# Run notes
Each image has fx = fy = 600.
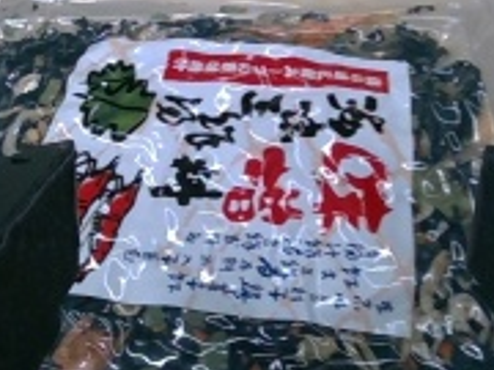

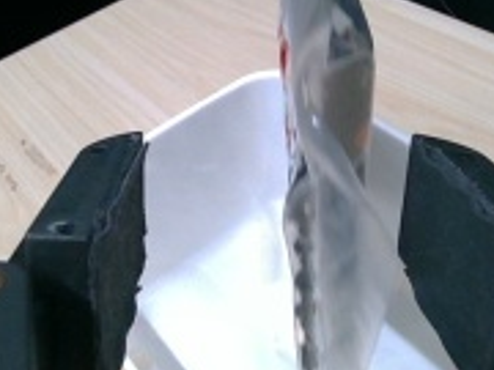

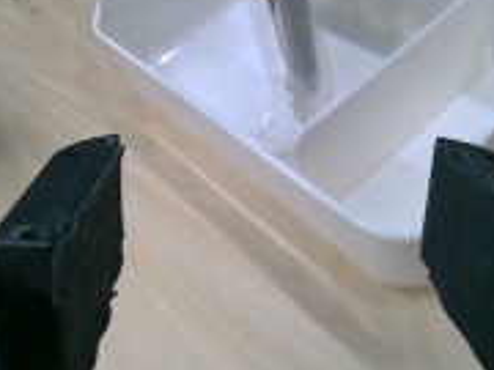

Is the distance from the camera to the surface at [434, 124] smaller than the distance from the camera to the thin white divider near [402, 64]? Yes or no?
No.
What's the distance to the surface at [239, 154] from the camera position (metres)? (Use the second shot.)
I'd say 0.313 meters.
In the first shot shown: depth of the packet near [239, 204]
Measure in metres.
Around 0.180 meters.
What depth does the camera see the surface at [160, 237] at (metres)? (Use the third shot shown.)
It's 0.281 meters away.
